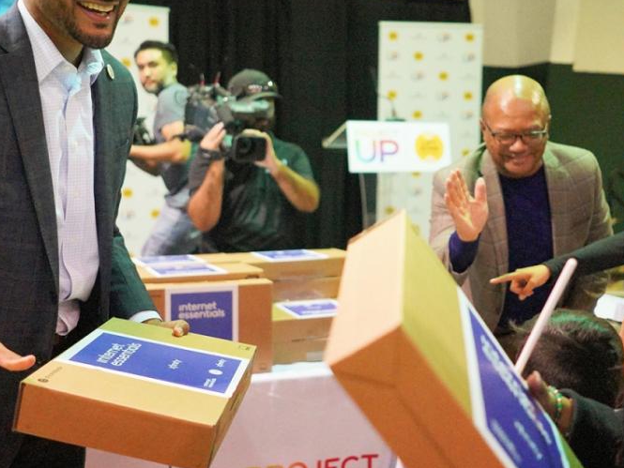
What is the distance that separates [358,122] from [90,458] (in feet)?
8.17

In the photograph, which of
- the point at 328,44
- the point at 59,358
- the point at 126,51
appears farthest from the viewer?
the point at 328,44

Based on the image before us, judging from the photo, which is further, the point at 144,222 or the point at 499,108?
the point at 144,222

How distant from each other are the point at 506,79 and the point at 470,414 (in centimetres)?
176

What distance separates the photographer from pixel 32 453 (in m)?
1.35

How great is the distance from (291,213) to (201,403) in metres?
2.19

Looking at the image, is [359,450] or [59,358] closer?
[59,358]

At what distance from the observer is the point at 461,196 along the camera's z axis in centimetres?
198

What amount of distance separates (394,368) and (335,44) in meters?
5.54

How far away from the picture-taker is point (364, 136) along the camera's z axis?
13.2 ft

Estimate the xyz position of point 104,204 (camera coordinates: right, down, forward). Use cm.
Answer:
(-36, -5, 134)

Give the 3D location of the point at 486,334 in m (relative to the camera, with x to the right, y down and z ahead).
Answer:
(0.19, 0.11, 0.80)

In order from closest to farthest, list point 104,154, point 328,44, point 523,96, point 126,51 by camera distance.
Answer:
point 104,154
point 523,96
point 126,51
point 328,44

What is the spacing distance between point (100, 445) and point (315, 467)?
1.26 m

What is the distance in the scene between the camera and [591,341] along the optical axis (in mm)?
1496

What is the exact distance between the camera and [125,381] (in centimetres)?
105

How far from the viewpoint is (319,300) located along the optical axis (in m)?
2.65

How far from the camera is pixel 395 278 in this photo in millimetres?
593

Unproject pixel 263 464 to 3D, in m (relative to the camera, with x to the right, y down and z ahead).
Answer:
(-0.13, 0.64, 2.13)

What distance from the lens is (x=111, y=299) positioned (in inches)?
57.1

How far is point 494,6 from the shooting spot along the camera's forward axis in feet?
20.9

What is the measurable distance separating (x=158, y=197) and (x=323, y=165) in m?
1.48
